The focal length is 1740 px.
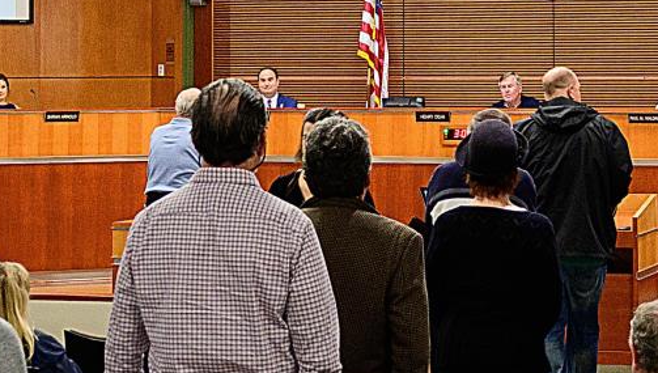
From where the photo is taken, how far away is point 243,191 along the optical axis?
11.9 feet

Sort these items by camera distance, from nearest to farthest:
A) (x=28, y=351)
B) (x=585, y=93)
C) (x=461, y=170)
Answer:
(x=28, y=351) → (x=461, y=170) → (x=585, y=93)

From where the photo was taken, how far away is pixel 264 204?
3.61 m

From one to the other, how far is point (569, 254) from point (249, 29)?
838 cm

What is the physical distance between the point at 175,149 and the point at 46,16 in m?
8.32

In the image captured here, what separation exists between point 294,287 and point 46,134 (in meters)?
10.5

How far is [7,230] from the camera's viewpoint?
45.2 ft

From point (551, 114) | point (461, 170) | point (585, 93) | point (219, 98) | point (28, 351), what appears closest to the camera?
point (219, 98)

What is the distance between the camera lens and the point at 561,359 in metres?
8.06

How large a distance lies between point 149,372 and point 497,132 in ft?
5.28

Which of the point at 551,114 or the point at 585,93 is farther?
the point at 585,93

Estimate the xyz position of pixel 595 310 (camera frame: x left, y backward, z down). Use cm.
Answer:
(-123, -804, 57)

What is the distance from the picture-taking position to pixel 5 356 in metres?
3.24

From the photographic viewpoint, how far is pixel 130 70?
1730 cm

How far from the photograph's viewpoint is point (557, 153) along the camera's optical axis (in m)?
8.05

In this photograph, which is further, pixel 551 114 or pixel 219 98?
pixel 551 114

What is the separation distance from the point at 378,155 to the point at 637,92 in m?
3.15

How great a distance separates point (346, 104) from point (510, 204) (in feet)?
36.0

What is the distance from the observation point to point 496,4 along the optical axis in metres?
15.6

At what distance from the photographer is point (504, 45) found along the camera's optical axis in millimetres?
15577

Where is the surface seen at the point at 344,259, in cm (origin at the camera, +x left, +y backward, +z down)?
(-4, -413, 17)

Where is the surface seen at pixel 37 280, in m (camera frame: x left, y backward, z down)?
(2.25, -13.36, 0.73)
